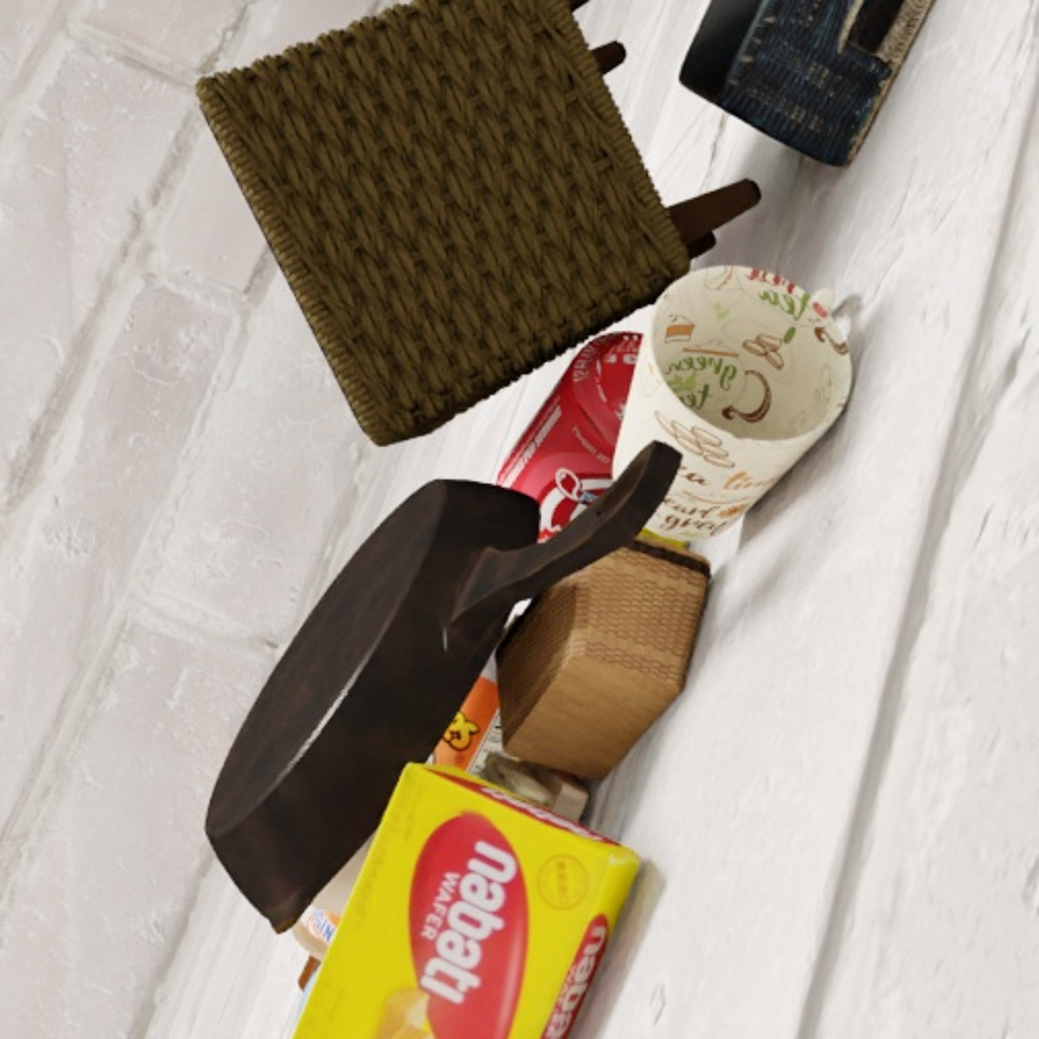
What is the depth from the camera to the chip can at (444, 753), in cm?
105.8
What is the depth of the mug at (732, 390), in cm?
76.3
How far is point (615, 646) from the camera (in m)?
0.783
